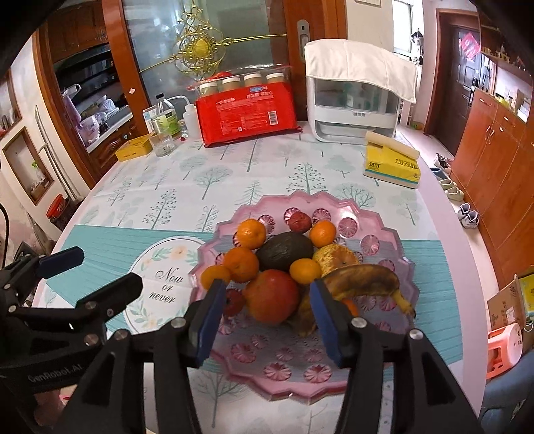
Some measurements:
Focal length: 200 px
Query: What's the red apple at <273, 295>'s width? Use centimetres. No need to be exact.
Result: Around 6 centimetres, I'd say.
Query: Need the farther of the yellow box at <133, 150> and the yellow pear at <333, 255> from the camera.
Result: The yellow box, it's more distant.
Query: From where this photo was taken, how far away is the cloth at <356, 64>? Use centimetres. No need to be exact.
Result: I'd say 32 centimetres.
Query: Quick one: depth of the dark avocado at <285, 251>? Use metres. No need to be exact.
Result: I'd say 0.26 metres.
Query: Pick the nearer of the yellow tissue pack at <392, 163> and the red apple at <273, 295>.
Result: Closer: the red apple
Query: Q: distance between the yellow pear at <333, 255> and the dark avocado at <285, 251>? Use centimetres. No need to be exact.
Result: About 6 centimetres apart.
